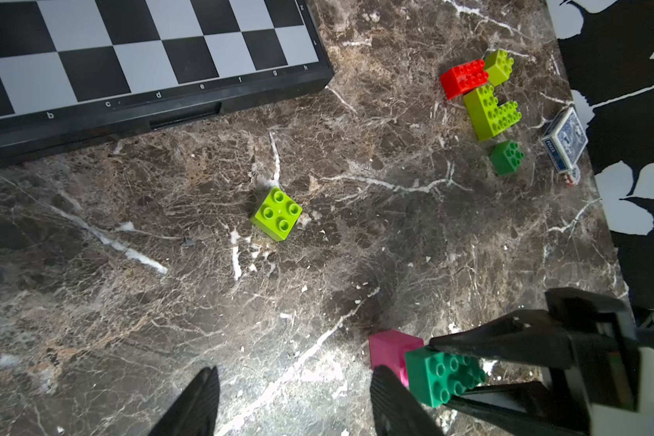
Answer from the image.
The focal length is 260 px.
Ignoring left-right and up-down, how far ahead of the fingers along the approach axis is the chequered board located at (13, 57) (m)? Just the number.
0.119
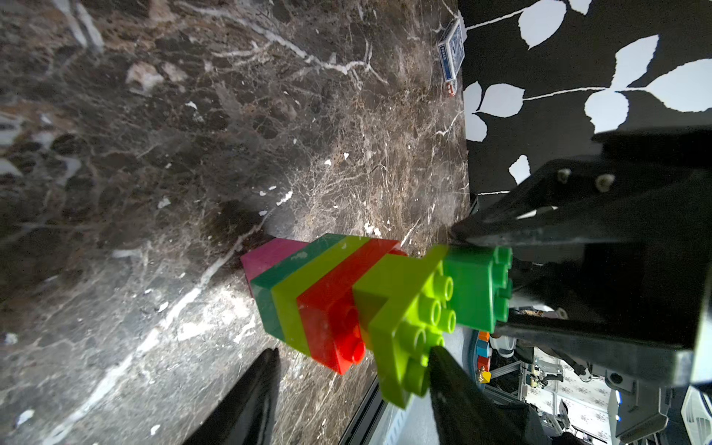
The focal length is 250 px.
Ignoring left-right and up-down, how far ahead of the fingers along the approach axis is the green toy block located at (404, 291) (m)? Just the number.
0.013
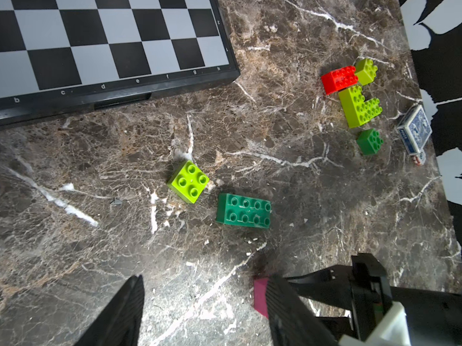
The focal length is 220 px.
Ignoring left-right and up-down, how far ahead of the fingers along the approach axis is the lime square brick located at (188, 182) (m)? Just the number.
0.130
